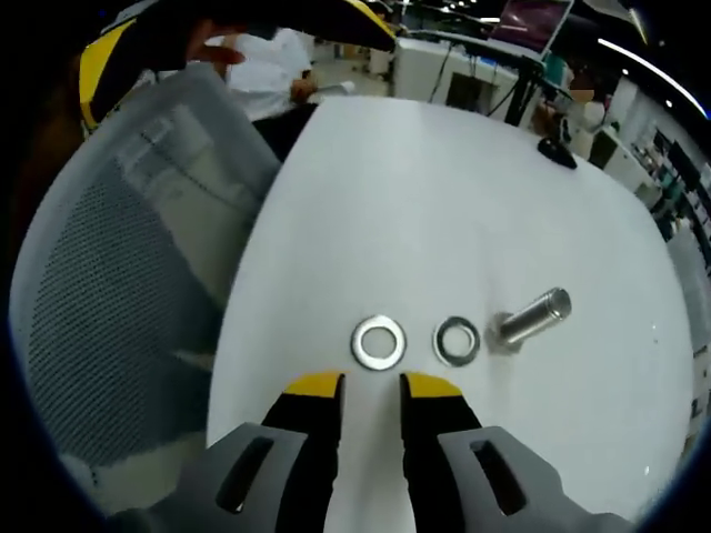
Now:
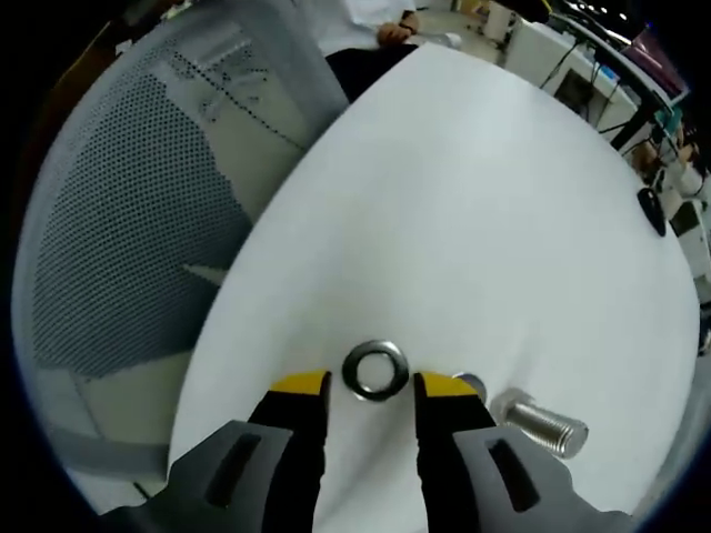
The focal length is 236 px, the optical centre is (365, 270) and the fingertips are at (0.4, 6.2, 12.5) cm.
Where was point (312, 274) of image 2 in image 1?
[299, 291]
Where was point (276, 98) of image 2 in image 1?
[221, 168]
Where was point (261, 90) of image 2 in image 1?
[208, 162]
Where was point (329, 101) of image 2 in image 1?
[264, 164]
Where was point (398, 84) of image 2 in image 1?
[314, 137]
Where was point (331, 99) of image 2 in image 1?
[266, 161]
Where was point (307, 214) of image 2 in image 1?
[278, 250]
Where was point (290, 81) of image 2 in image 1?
[231, 152]
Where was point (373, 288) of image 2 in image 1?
[350, 283]
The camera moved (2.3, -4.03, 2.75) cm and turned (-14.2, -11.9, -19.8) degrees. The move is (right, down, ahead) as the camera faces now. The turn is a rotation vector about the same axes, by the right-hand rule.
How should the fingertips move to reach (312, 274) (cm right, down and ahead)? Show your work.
Same point in image 1: (299, 291)
Lens distortion: small
Without the rotation = (299, 291) rotated by (14.2, 11.9, 19.8) degrees = (355, 218)
Disparity in y = 218 - 274 = -56 px
Pixels from centre = 218 - 270 = -52 px
Depth = (focal length × move down - pixels from centre × move ahead) / disparity = (236 × (-4.03) - (-52) × 2.75) / (-56) = (-951.08 - (-143)) / (-56) = -808.08 / (-56) = 14.4 cm
Right of the camera = (x - centre x) × depth / focal length = (312 - 365) × 14.4 / 236 = -3.2 cm
Down from the camera = (y - centre y) × depth / focal length = (274 - 270) × 14.4 / 236 = 0.2 cm
From the fingertips = (right, down, depth) - fingertips = (-3.2, 0.2, 14.4) - (0.4, 6.2, 12.5) = (-3.6, -6.0, 1.9) cm
Between the fingers? no
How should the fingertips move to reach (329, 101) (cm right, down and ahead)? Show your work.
Same point in image 1: (264, 164)
Lens distortion: too large to triangulate
Depth ≈ 17.2 cm
Right of the camera ≈ -3.3 cm
Down from the camera ≈ -15.3 cm
From the fingertips = (right, down, depth) - fingertips = (-3.3, -15.3, 17.2) - (0.4, 6.2, 12.5) = (-3.7, -21.5, 4.7) cm
Between the fingers? no
